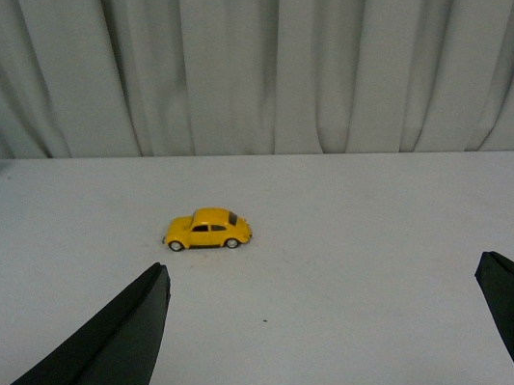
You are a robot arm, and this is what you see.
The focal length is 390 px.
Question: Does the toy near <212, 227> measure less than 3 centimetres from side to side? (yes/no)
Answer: no

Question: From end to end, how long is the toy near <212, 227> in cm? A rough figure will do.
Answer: I make the toy near <212, 227> about 9 centimetres.

